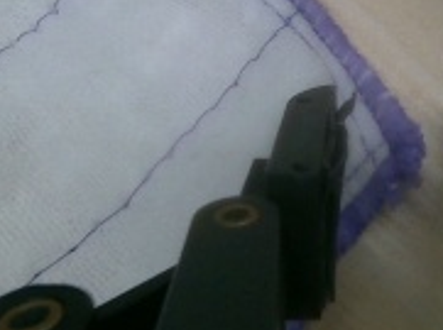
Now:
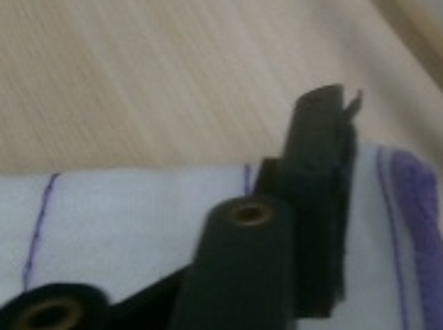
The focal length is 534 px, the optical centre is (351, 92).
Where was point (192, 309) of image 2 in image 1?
on the gripper
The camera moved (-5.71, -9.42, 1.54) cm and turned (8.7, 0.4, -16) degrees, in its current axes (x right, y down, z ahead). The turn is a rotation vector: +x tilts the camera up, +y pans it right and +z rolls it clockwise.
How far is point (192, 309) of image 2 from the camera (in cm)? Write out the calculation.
In image 1: it moves with the camera, so can't triangulate
Depth ≈ 5.3 cm
